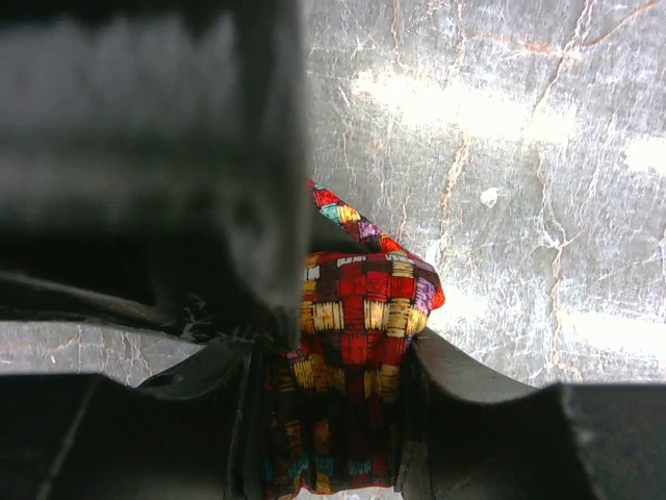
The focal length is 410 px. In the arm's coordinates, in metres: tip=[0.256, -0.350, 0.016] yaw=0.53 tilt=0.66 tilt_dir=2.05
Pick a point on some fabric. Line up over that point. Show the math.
Fabric: at (331, 395)
Spot straight below the gripper: (334, 302)
Error right in the picture ≈ -0.002 m
Error up in the picture ≈ -0.007 m
Picture right, in the arm's axes = (cos(yaw), sin(yaw)) = (cos(0.53), sin(0.53)) = (0.863, 0.506)
Picture up, in the arm's axes = (-sin(yaw), cos(yaw)) = (-0.506, 0.863)
Move = error right × picture right + error up × picture up = -0.002 × (0.863, 0.506) + (-0.007) × (-0.506, 0.863) = (0.002, -0.007) m
Goal = tip + move = (0.256, -0.350) + (0.002, -0.007) = (0.258, -0.357) m
Distance to move = √(0.002² + (-0.007)²) = 0.007 m
Already lined up (within 0.02 m)? 0.007 < 0.02, so yes
